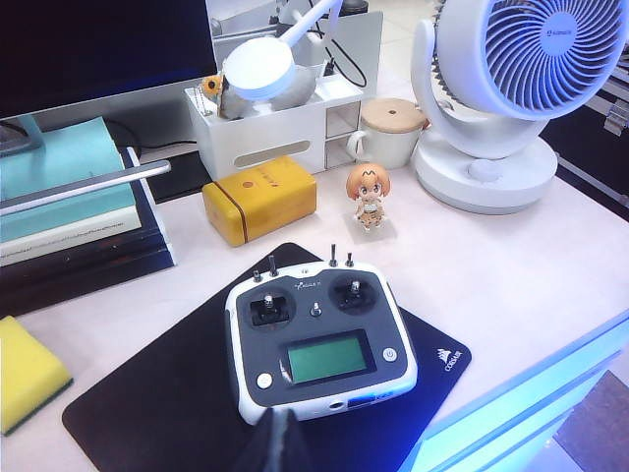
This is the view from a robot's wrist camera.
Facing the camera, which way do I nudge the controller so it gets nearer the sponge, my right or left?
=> right
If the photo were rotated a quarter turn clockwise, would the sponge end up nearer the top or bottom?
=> top
